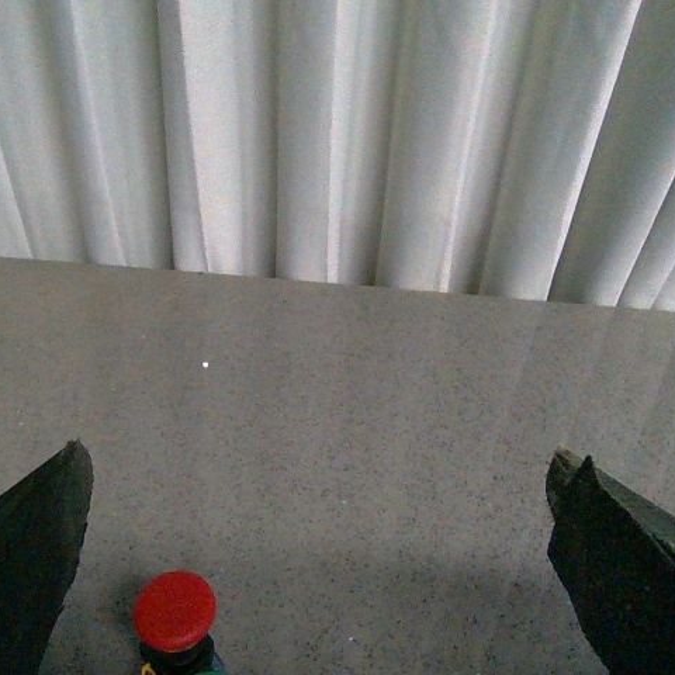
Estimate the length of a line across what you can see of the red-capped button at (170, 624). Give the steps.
Actual span ≈ 3.4 cm
Opposite edges: (135, 629), (215, 620)
Span in pixels = √((215 − 135)² + (629 − 620)²) = 81 px
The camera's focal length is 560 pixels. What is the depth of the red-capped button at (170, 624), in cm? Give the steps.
Distance from the camera = focal length × actual span ÷ span in pixels = 560 × 3.4 ÷ 81 = 23.5 cm
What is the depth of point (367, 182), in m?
0.651
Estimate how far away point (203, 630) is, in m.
0.233
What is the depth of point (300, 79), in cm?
57.5
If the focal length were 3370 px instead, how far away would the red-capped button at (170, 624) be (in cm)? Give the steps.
Distance from the camera = focal length × actual span ÷ span in pixels = 3370 × 3.4 ÷ 81 = 141.5 cm
